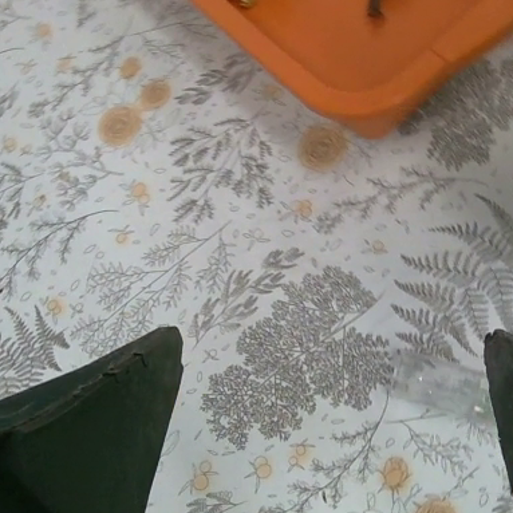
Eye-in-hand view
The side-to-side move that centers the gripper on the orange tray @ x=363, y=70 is 0.021 m right.
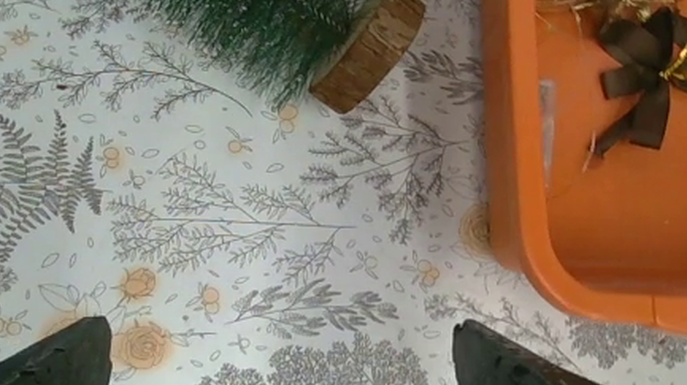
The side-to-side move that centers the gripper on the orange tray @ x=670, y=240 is 0.273 m right.
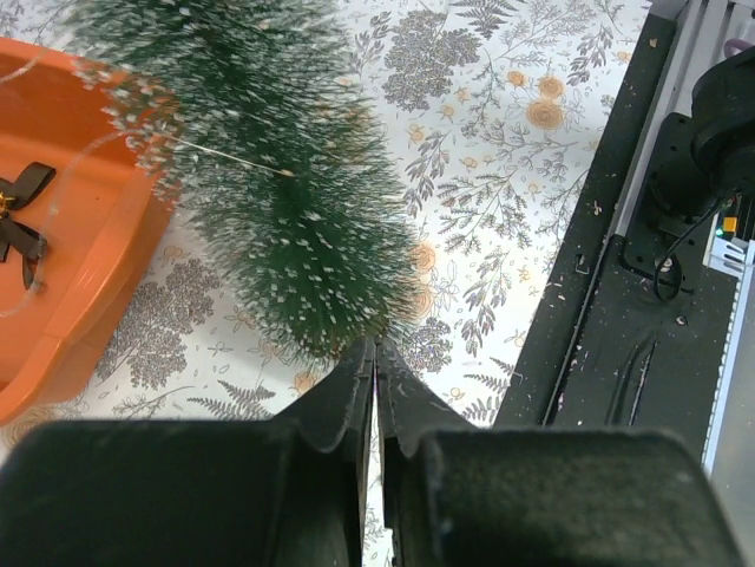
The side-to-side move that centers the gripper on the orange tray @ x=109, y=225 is 0.183 m left.
